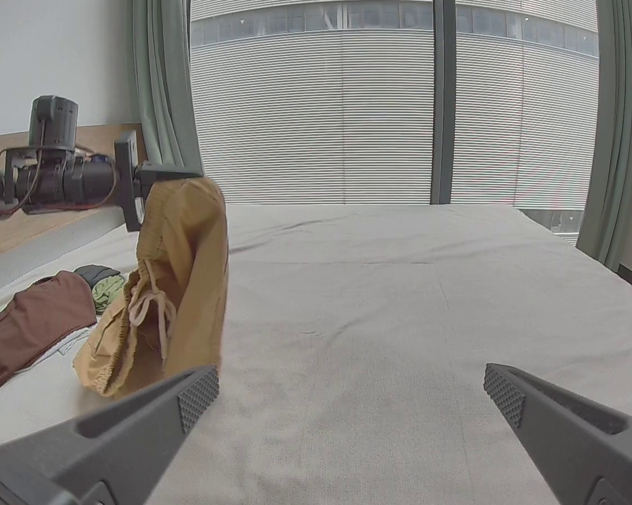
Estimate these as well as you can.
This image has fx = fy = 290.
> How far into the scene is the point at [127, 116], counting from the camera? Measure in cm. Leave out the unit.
134.4
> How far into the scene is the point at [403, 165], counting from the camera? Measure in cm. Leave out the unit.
145.9
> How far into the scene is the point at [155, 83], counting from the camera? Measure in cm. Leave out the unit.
125.1
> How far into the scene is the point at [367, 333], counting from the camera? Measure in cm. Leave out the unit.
52.8
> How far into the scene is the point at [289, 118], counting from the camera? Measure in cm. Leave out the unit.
142.3
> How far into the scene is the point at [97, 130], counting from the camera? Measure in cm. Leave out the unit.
112.1
